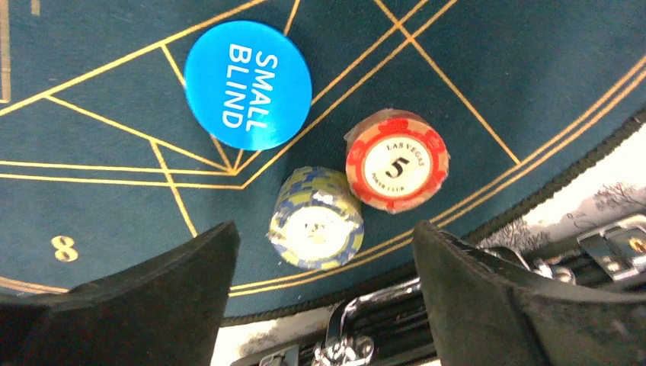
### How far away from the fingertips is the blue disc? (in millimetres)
Right now, the blue disc is 71 millimeters from the gripper tips.

